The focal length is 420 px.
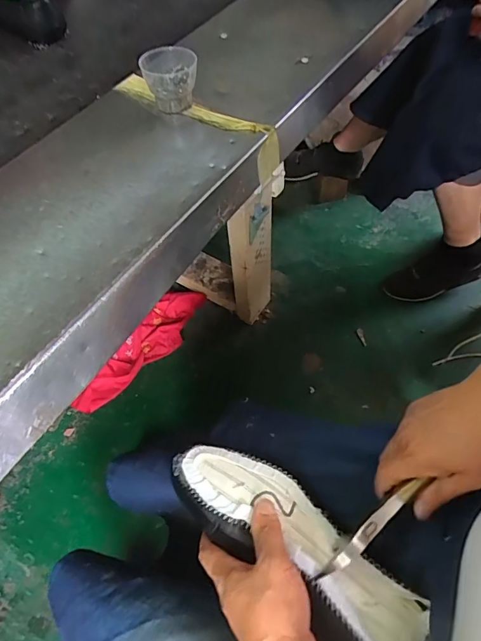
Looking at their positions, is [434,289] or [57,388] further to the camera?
[434,289]

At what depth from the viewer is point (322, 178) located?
1288mm

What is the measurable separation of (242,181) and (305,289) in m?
0.773

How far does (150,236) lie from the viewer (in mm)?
402

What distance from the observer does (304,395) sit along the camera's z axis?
1045 mm

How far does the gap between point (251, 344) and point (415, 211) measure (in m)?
0.725

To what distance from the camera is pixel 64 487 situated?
96.5 centimetres

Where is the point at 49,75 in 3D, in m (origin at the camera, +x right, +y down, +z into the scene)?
(-0.293, -0.376, 0.648)

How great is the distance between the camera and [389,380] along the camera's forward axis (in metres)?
1.032

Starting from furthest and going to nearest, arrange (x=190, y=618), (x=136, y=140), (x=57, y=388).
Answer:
1. (x=136, y=140)
2. (x=190, y=618)
3. (x=57, y=388)

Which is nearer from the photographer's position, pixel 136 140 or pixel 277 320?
pixel 136 140

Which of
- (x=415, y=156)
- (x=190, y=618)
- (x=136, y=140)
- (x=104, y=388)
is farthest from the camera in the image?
(x=104, y=388)

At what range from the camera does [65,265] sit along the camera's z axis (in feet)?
1.295

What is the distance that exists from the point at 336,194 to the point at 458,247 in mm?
439

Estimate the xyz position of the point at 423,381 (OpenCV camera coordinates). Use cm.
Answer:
(43.7, 14.6, 100.9)

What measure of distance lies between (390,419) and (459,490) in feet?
2.215

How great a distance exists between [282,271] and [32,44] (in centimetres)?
77.4

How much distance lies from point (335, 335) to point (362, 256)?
10.80 inches

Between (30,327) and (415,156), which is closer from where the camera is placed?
(30,327)

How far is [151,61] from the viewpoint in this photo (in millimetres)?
493

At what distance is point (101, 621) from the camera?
41.0 cm

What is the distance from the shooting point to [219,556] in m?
0.376

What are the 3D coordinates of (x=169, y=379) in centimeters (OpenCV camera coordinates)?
(-18.4, 15.1, 108.8)
